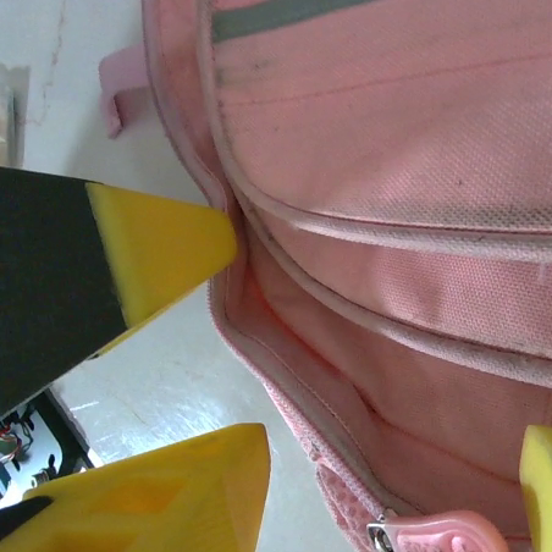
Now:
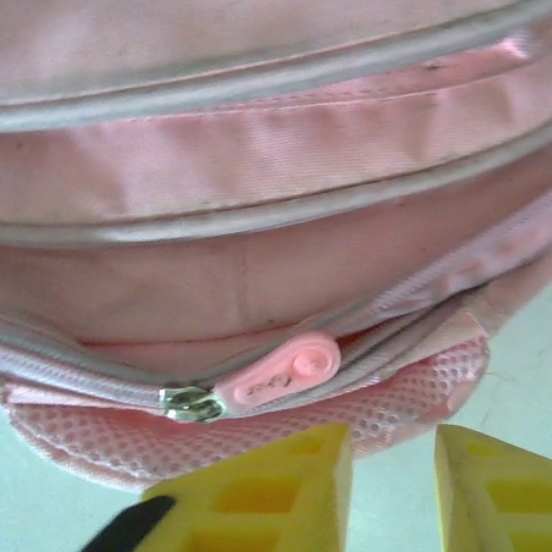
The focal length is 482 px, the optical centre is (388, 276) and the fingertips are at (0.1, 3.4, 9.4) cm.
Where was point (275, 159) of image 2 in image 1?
out of view
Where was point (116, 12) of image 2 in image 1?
[465, 132]
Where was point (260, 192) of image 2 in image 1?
out of view
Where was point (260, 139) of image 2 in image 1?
out of view
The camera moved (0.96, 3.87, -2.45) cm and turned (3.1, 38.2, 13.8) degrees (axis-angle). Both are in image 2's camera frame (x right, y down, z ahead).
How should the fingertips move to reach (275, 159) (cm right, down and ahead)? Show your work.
In image 1: out of view, so can't triangulate
Estimated depth ≈ 12.2 cm
Right of the camera = (x - centre x) · depth / focal length = (275 - 388) · 12.2 / 482 = -2.9 cm
Down from the camera = (y - centre y) · depth / focal length = (159 - 276) · 12.2 / 482 = -3.0 cm
Offset = (right, down, depth) - fingertips = (-2.9, -3.0, 12.2) - (0.1, 3.4, 9.4) = (-3.0, -6.4, 2.8) cm
Between the fingers? no
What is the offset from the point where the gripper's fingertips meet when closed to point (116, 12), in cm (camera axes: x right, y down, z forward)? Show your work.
In image 1: (465, 132)
Lens distortion: small
With the camera's turn undone = (465, 132) rotated by (-3.1, -38.2, -13.8) degrees = (82, 168)
Parallax in y = 168 - 12 = 156 px
Pixels from centre = 168 - 276 = -108 px
Depth = (focal length · move down - pixels from centre · move ahead) / parallax = (482 · 3.87 - (-108) · (-2.45)) / 156 = (1865.34 - 264.6) / 156 = 1600.74 / 156 = 10.3 cm
Right of the camera = (x - centre x) · depth / focal length = (116 - 388) · 10.3 / 482 = -5.8 cm
Down from the camera = (y - centre y) · depth / focal length = (12 - 276) · 10.3 / 482 = -5.6 cm
Offset = (right, down, depth) - fingertips = (-5.8, -5.6, 10.3) - (0.1, 3.4, 9.4) = (-5.9, -9.0, 0.9) cm
Between the fingers? no
